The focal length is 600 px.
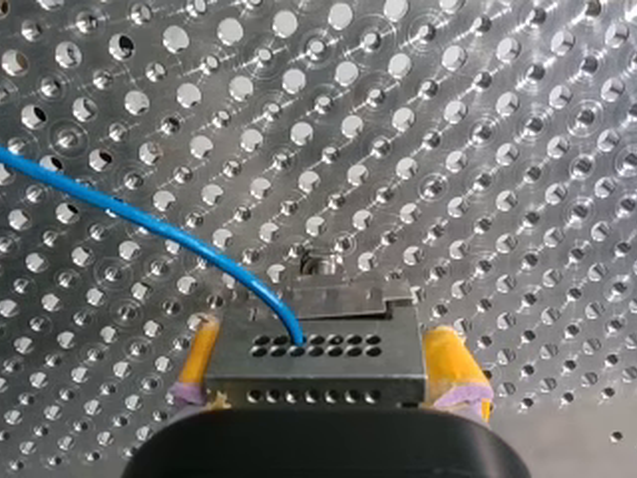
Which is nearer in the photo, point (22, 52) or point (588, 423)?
point (22, 52)

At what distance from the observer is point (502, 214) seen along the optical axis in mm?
249

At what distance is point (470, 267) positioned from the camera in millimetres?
259

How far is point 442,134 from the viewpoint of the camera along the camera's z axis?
23.5cm

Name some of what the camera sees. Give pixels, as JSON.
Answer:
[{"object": "grey perforated connector block", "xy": [313, 357]}]

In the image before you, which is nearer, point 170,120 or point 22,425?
point 170,120

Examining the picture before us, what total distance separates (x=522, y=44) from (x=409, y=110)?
0.046 m

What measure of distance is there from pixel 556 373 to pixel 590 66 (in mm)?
142

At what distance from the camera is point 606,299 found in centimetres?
26.7

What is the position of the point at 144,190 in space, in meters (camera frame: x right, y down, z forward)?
(-0.070, -0.020, 0.243)

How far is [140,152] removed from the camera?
236 millimetres

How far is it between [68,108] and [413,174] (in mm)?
135

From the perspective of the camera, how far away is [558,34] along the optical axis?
22.0cm

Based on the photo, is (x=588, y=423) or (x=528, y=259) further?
(x=588, y=423)

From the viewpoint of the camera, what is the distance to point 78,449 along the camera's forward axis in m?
0.300

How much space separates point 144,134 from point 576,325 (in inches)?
8.10

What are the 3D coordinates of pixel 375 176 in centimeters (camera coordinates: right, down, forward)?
(2.3, -2.5, 24.2)

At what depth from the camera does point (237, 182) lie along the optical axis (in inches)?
9.53
